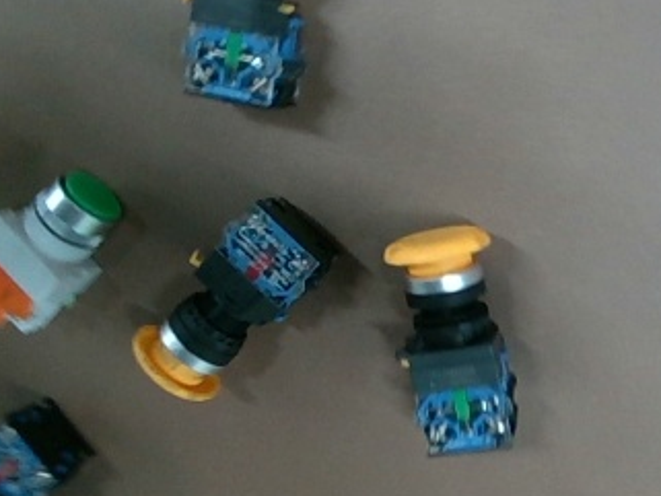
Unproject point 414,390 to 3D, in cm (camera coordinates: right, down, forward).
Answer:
(3.1, 5.2, 28.8)

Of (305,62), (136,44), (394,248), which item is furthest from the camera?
(136,44)

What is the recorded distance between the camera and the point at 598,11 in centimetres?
27.6

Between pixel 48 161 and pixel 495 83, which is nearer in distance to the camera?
pixel 495 83

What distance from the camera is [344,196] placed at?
316 mm

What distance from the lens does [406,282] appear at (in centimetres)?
28.5

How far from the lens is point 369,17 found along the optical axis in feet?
0.993

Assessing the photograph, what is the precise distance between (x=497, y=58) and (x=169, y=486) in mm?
228

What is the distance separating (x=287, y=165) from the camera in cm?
32.1

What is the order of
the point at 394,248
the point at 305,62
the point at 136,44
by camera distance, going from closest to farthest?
1. the point at 394,248
2. the point at 305,62
3. the point at 136,44

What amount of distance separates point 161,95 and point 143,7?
0.034 metres

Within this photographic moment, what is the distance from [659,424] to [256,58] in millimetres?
202

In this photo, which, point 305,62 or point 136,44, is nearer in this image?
point 305,62

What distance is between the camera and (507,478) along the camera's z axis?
1.023 ft

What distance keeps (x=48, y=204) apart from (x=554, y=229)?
19.2cm

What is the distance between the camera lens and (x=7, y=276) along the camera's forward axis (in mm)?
329

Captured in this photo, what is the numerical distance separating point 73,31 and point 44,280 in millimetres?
100

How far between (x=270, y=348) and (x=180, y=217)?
65 millimetres

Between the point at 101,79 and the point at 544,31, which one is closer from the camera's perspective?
the point at 544,31

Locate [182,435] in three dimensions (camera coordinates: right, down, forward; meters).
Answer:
(-0.062, 0.081, 0.354)

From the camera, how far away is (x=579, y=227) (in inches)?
11.39

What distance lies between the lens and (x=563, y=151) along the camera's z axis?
0.942 feet

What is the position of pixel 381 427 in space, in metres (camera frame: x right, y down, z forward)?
(0.022, 0.073, 0.325)
